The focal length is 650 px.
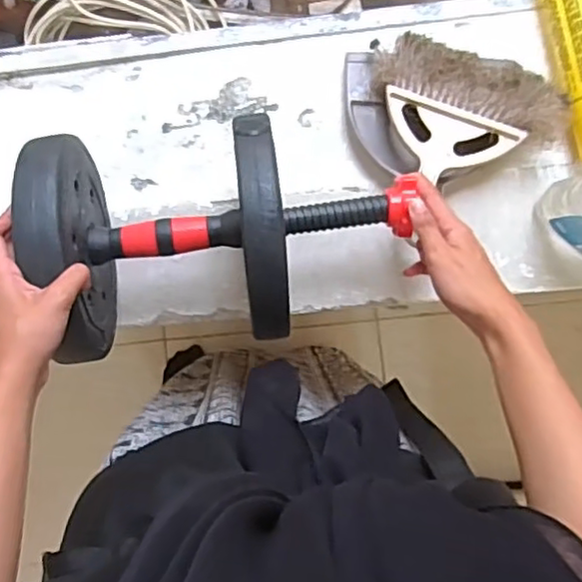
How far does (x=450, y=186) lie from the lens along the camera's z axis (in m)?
0.644

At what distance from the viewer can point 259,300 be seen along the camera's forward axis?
0.484 m

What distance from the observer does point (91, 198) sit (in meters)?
0.550

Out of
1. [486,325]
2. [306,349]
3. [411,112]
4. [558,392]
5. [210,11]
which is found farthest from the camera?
[210,11]

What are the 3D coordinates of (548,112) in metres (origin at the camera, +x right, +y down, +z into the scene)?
(0.221, -0.161, 0.613)

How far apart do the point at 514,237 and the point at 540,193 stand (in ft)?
0.152

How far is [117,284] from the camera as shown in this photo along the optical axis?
62.7cm

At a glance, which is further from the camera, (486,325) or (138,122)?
(138,122)

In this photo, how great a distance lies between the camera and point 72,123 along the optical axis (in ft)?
2.074

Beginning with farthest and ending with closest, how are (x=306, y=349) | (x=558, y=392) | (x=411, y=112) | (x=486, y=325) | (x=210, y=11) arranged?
(x=210, y=11) > (x=306, y=349) > (x=411, y=112) > (x=486, y=325) > (x=558, y=392)

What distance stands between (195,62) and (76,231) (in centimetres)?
24.7

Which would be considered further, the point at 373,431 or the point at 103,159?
the point at 103,159

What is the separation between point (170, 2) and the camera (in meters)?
1.163

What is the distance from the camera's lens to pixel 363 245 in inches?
25.46

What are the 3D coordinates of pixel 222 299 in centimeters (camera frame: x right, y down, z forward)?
(-7.2, 0.7, 64.2)

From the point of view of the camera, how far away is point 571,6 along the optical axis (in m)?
0.613

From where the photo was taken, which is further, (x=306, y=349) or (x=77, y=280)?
(x=306, y=349)

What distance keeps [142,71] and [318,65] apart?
0.579ft

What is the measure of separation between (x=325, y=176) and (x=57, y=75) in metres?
0.293

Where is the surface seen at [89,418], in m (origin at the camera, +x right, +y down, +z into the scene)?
(-0.384, 0.238, 1.189)

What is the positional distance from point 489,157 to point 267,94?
215 mm

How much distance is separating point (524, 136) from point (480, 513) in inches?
17.34

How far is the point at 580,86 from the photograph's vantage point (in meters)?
0.620
